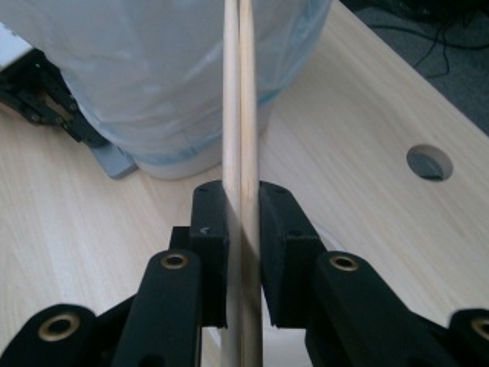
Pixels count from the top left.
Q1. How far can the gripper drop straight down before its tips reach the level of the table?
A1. The drop is 0.218 meters.

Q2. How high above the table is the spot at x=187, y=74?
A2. It's 0.168 meters up.

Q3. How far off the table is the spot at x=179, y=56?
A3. It's 0.184 meters up.

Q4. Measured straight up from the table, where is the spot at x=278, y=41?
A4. It's 0.155 meters up.

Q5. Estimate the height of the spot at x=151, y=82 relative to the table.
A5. Its height is 0.170 meters.

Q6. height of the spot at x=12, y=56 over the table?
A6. Its height is 0.131 meters.

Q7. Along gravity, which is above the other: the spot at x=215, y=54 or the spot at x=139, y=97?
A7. It's the spot at x=215, y=54.

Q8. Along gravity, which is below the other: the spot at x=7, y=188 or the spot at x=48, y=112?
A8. It's the spot at x=7, y=188.

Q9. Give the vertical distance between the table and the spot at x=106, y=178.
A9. Its height is 0.000 meters.

